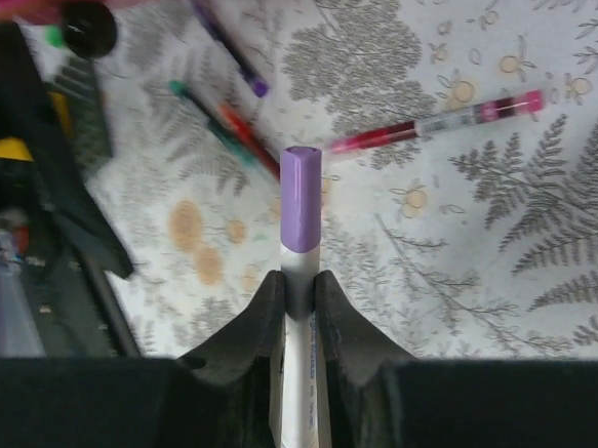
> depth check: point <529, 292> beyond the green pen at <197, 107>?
Nope
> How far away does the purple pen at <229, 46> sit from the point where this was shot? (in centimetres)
32.0 centimetres
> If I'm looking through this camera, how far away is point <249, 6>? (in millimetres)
316 millimetres
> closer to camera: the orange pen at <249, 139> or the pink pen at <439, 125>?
The pink pen
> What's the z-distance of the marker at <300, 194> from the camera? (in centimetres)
13.0 centimetres
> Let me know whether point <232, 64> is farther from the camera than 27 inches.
Nope
